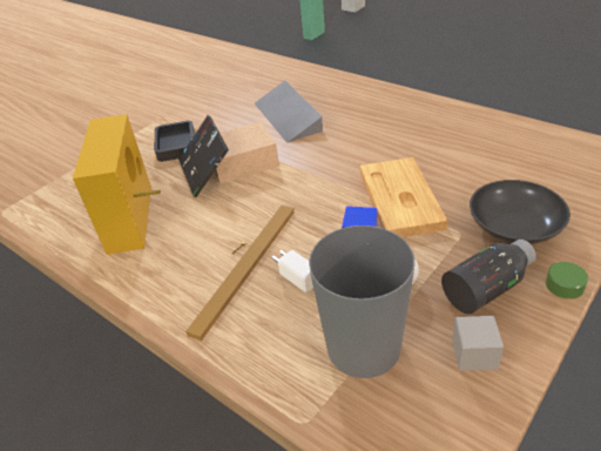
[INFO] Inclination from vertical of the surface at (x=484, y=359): 0 deg
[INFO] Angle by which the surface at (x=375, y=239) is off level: 86 deg
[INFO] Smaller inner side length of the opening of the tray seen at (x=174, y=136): 0.055 meters
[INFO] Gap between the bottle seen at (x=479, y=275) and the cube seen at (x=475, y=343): 0.021 meters
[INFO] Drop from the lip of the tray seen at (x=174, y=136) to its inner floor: 0.014 meters
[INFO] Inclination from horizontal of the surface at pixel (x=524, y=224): 0 deg
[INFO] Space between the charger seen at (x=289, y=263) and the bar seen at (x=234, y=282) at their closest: 0.022 meters
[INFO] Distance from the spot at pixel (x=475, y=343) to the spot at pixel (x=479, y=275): 0.082 meters
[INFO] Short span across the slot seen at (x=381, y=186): 0.016 meters
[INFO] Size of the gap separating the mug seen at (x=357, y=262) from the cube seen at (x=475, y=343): 0.052 meters
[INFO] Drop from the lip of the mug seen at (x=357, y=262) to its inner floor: 0.125 meters
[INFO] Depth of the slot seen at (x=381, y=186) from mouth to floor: 0.005 meters
